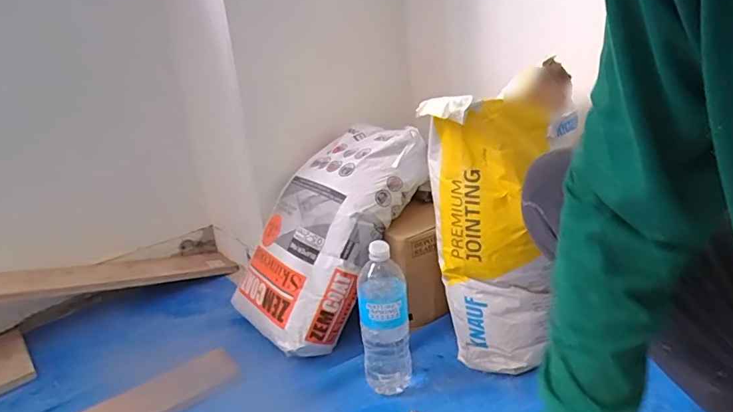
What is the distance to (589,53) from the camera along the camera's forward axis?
3.845ft

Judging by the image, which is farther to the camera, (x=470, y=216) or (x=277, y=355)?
(x=277, y=355)

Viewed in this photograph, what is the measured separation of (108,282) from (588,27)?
1298mm

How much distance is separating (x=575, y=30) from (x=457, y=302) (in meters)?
0.781

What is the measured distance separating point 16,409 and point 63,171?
41.7 centimetres

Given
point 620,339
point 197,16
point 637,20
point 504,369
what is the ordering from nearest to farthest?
point 637,20
point 620,339
point 197,16
point 504,369

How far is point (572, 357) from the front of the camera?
0.399 metres

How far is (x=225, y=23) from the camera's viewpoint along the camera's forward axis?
650 millimetres

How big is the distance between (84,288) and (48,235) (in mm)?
136

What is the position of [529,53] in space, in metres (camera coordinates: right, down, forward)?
(0.402, -0.375, 1.133)

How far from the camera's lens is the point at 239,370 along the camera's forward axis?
86.8 centimetres

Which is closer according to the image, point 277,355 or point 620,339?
point 620,339

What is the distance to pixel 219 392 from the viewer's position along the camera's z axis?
0.815 meters

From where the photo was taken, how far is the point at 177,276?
1.157 m

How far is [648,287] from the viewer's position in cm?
36.7

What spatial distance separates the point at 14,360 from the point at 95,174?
40.4 cm

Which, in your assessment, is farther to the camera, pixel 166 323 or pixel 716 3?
pixel 166 323

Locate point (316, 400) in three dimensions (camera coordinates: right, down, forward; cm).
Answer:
(-8.0, 31.7, 76.1)

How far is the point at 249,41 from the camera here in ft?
2.437

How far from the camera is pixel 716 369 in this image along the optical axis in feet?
1.595

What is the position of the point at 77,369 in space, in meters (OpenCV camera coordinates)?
(-0.554, 0.313, 0.905)

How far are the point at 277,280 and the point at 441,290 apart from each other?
12.57 inches

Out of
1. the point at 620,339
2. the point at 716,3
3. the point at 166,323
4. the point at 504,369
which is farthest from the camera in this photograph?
the point at 166,323
